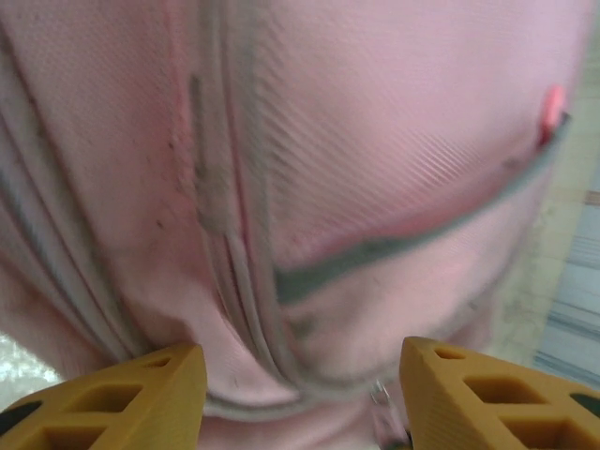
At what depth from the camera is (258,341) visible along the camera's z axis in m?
0.10

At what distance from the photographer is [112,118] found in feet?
0.23

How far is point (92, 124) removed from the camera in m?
0.07

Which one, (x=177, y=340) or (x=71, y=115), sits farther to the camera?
(x=177, y=340)

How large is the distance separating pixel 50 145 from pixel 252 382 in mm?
79

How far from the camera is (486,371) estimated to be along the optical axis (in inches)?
2.84

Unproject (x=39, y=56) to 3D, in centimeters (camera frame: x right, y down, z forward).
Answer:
(-4.4, -2.8, 6.1)

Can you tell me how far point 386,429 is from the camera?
141 mm

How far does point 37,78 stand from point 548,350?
0.78 m

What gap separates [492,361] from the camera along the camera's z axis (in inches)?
2.98

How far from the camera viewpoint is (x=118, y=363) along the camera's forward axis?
8.6 cm

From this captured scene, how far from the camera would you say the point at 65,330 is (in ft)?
0.26

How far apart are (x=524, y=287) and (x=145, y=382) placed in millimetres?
522

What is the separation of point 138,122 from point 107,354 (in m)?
0.05

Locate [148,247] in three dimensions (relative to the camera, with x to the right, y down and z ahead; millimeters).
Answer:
(-33, 6, 80)
